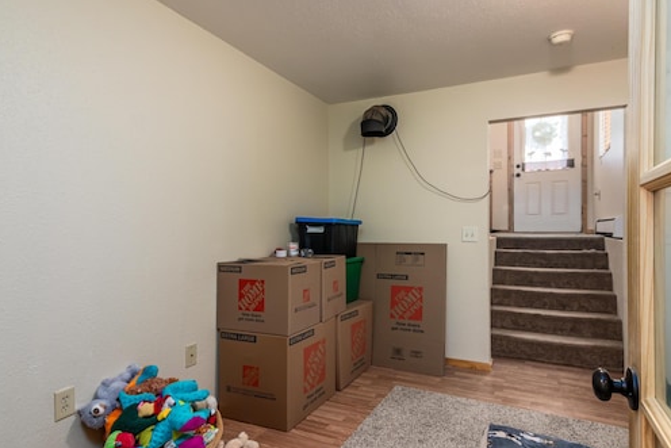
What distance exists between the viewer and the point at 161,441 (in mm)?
1568

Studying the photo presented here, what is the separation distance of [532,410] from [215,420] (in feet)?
5.96

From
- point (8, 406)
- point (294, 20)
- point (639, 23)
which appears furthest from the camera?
point (294, 20)

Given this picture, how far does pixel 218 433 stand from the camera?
5.59ft

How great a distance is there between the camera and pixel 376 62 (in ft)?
8.49

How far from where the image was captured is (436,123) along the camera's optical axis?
3.08m

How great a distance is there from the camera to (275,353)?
83.7 inches

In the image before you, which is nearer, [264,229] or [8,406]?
[8,406]

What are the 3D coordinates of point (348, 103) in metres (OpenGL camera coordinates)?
(0.12, 1.11, -3.44)

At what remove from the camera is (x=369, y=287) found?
311cm

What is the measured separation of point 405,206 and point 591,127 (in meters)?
3.47

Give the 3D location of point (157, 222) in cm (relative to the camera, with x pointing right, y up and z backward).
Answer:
(-89, 1, -195)

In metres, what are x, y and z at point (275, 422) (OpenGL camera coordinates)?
(-0.32, -1.08, -2.13)

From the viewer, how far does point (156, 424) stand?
1597mm

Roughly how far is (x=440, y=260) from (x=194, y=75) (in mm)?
2092

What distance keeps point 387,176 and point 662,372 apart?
275 cm

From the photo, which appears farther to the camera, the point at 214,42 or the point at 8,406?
the point at 214,42

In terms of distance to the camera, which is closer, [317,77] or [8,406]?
[8,406]

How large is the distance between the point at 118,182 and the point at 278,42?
49.6 inches

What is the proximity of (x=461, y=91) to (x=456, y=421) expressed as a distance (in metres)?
2.36

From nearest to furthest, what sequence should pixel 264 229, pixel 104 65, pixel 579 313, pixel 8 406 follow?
pixel 8 406, pixel 104 65, pixel 264 229, pixel 579 313

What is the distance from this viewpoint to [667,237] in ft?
1.89

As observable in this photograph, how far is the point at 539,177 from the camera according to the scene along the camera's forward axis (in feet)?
17.3
